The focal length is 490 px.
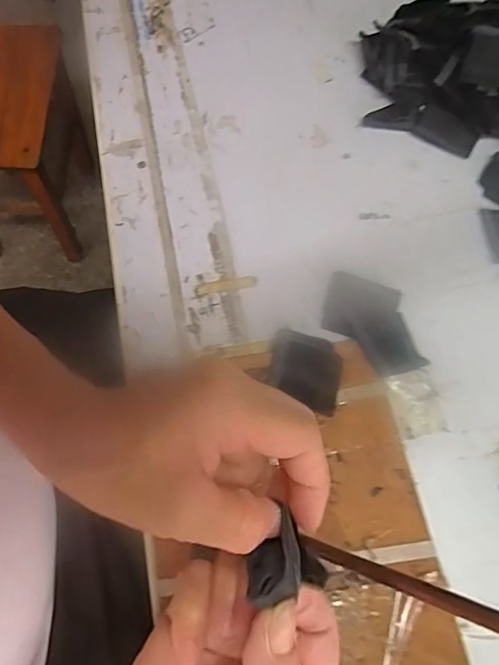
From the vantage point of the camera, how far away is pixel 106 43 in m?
0.455

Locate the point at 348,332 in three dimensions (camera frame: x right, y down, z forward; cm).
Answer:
(7.0, -0.6, 39.6)

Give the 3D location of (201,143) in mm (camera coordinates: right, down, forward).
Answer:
(-47, -179, 430)

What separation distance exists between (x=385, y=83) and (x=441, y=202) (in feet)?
0.399

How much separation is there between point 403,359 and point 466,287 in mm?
85

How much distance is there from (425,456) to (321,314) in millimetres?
120

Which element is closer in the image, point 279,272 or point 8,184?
point 279,272

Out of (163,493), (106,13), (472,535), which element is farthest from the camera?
(106,13)

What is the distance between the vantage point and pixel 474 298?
42.4 cm

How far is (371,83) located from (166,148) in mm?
206

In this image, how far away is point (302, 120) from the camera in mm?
451

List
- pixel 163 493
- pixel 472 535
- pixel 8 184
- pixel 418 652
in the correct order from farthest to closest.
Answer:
pixel 8 184, pixel 472 535, pixel 418 652, pixel 163 493

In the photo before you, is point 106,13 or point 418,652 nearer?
point 418,652

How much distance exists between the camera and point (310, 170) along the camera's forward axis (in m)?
0.440

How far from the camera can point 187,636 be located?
21.6 centimetres

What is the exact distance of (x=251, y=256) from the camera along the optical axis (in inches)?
16.12

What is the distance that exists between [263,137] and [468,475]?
1.023 feet

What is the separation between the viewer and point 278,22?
0.473 metres

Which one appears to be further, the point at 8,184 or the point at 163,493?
the point at 8,184

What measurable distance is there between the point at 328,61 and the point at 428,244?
0.213m

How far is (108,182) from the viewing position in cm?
40.6

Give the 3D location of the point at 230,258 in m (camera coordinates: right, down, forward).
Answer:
(-0.020, -0.066, 0.406)

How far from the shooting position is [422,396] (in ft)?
1.295
